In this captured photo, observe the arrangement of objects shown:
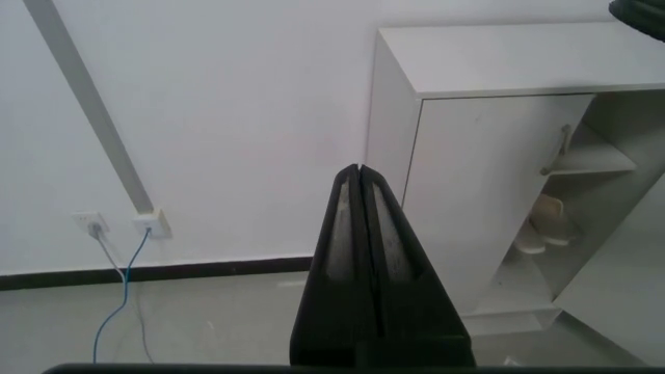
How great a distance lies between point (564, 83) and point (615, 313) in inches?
25.62

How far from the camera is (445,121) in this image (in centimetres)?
45.7

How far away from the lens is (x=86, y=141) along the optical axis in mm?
758

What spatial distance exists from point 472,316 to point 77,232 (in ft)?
3.770

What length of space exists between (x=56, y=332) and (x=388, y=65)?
3.869 feet

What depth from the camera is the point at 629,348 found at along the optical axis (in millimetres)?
813

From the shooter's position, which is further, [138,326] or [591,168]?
[138,326]

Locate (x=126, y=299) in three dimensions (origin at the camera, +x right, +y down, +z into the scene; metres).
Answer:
(-0.646, 0.341, 1.063)

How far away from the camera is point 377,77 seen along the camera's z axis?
0.660m

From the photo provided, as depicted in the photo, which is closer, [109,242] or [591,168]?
[591,168]

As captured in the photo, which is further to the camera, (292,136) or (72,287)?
(72,287)

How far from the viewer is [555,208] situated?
0.844 meters

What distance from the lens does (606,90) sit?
45.8 centimetres

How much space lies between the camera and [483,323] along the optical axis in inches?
39.50

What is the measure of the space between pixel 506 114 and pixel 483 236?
0.273m

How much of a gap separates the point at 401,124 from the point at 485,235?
299 mm

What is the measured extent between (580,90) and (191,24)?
634 mm

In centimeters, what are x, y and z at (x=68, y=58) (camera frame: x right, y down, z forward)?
(-49.1, -24.6, 63.0)

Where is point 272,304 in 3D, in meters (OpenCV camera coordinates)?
(-0.183, 0.351, 1.052)

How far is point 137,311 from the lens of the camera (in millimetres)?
1039

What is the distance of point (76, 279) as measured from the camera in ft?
3.533
